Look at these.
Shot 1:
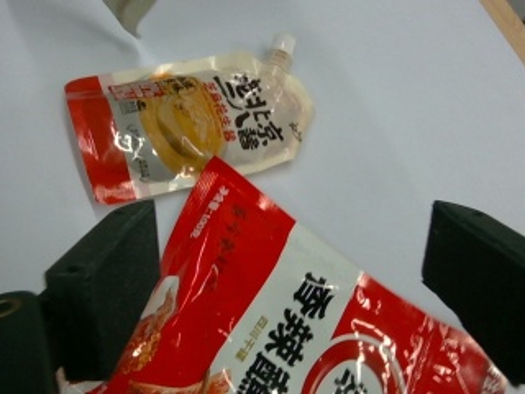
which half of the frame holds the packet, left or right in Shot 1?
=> Left.
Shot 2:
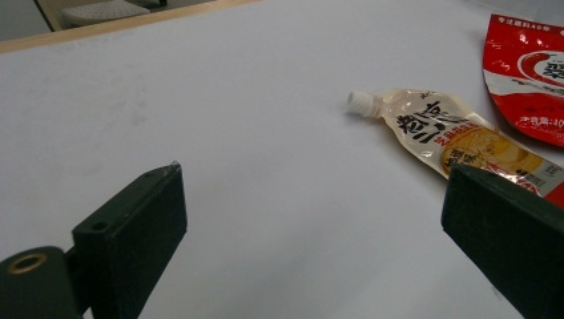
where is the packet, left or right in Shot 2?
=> Right.
